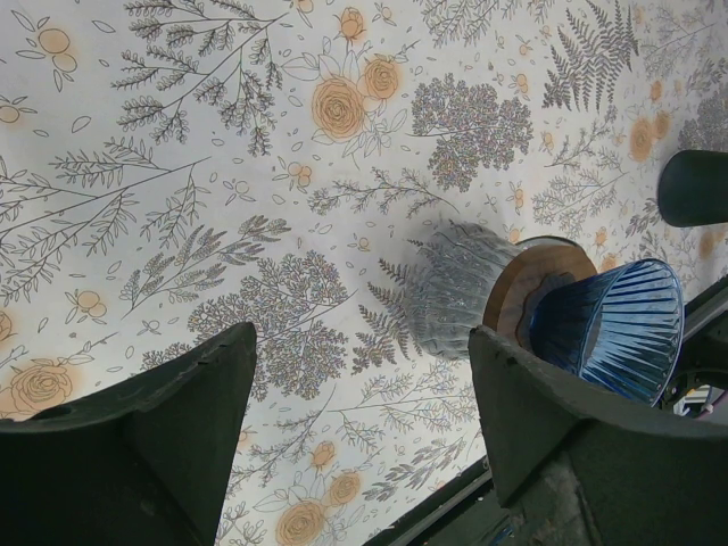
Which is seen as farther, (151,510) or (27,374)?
(27,374)

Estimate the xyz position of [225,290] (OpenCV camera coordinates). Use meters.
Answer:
(-0.087, 0.008, 0.277)

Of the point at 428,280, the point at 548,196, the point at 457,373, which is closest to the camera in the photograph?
the point at 428,280

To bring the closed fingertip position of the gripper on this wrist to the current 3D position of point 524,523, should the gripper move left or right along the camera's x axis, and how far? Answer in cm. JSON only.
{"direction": "right", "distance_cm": 3.7}

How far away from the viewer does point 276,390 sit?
30.5cm

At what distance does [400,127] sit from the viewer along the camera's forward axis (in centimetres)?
32.3

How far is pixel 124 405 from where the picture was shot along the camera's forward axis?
0.256 ft

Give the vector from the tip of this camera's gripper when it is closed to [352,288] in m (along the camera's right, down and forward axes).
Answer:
(-0.008, -0.011, 0.174)

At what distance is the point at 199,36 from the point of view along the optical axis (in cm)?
24.8

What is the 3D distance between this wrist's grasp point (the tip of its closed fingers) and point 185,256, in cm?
15.7

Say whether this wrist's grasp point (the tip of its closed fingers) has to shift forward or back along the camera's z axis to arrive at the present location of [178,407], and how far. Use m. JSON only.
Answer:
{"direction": "back", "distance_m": 0.061}

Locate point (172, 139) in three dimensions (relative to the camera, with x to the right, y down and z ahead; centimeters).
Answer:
(-10.9, -7.8, 24.9)

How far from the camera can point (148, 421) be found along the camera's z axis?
0.076m

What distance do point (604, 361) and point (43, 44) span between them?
35.5 centimetres

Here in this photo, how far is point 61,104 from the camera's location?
22.1cm

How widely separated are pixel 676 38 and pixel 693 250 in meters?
0.261

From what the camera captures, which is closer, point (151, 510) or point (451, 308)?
point (151, 510)

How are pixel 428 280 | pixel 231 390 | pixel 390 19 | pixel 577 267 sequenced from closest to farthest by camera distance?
1. pixel 231 390
2. pixel 577 267
3. pixel 390 19
4. pixel 428 280

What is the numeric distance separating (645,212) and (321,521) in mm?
471

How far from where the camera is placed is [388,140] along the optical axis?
0.320m

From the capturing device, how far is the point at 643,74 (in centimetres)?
46.1

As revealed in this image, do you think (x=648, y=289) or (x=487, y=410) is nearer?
(x=487, y=410)

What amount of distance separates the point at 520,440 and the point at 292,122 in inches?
9.50

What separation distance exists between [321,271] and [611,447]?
256mm

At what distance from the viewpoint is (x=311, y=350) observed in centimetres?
31.4

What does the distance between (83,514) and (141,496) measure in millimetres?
13

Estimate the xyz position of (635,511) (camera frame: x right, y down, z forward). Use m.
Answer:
(0.037, 0.032, 0.061)
